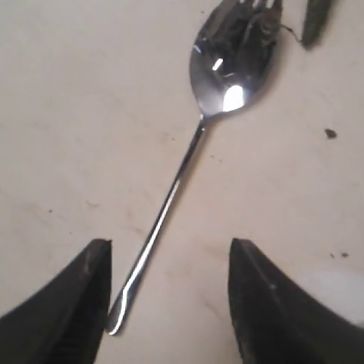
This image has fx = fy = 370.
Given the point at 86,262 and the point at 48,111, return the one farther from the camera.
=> The point at 48,111.
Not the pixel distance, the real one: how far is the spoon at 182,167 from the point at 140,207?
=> 3.3 cm.
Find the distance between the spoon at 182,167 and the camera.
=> 20.1 cm.
